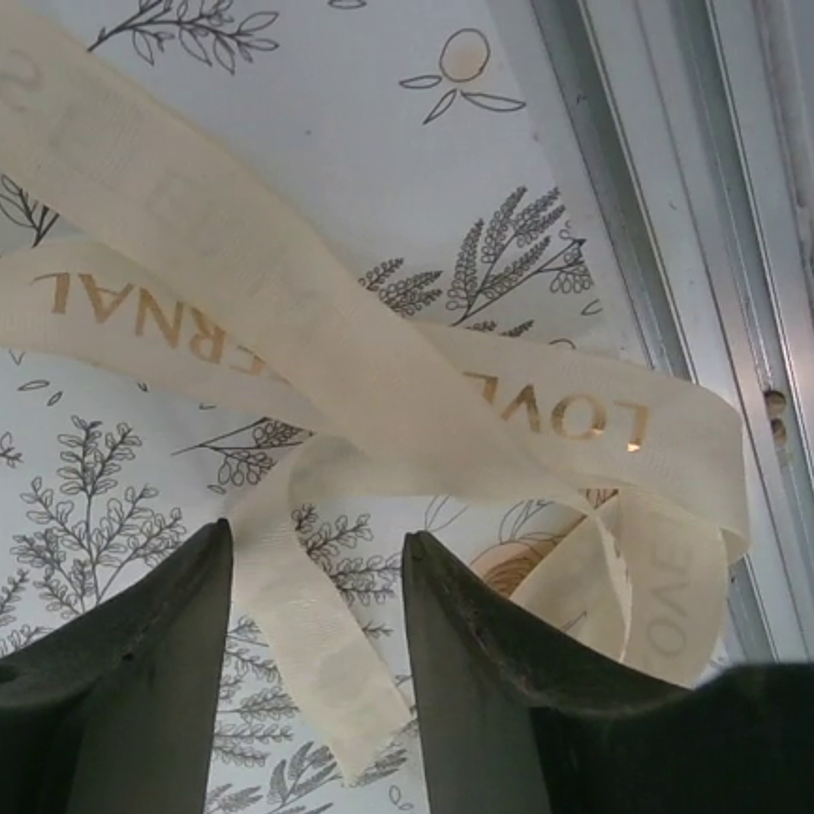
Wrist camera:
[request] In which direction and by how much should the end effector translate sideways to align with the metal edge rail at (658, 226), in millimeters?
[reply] Right 73 mm.
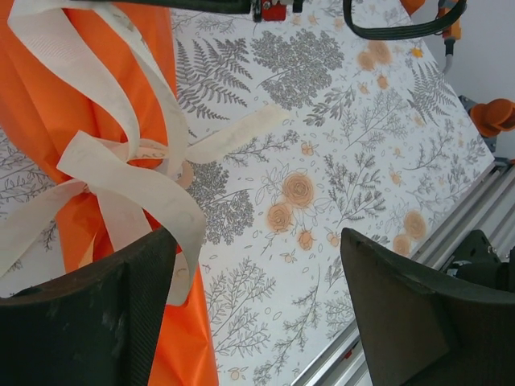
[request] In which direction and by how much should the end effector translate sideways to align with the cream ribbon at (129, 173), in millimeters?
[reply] Left 65 mm.
